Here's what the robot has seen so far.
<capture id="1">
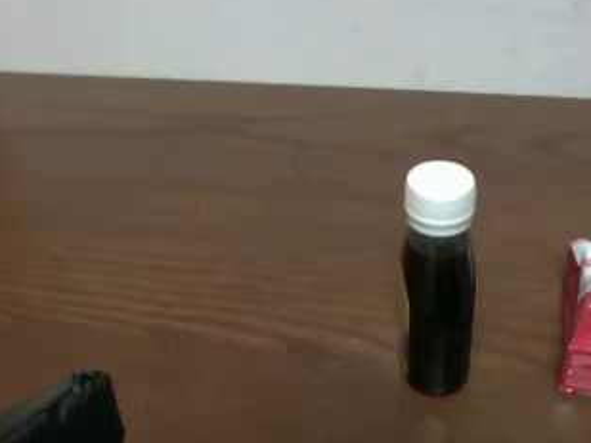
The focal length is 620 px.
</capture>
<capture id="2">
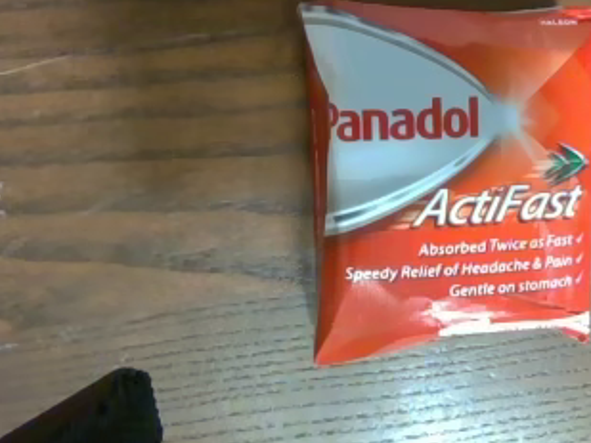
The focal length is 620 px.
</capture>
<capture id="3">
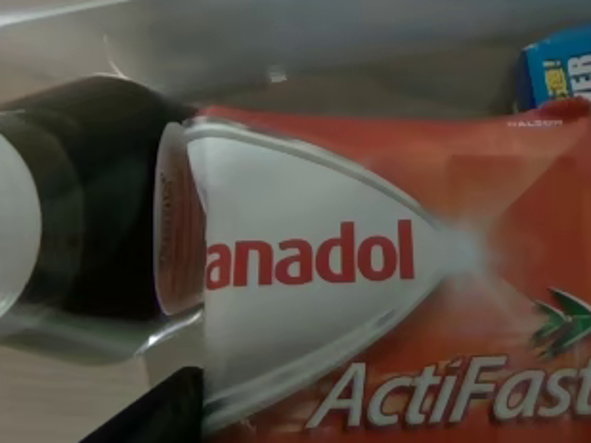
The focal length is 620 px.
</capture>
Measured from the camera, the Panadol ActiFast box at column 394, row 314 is 0.083 m away.
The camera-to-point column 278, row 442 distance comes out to 0.083 m.
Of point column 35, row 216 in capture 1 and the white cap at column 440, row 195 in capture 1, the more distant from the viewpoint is point column 35, row 216 in capture 1.
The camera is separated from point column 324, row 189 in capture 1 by 0.468 m.
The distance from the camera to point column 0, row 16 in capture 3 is 0.188 m.
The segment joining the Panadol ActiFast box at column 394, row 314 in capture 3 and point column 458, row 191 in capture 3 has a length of 0.019 m.
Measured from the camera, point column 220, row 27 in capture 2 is 0.168 m away.
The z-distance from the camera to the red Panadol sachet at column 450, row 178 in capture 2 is 0.135 m.
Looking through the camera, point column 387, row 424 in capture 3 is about 0.081 m away.
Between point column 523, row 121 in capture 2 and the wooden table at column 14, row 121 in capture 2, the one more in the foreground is point column 523, row 121 in capture 2.
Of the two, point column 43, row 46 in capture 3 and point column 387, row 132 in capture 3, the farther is point column 43, row 46 in capture 3.
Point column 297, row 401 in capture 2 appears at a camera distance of 0.186 m.
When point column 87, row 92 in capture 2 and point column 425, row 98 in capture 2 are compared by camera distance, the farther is point column 87, row 92 in capture 2.
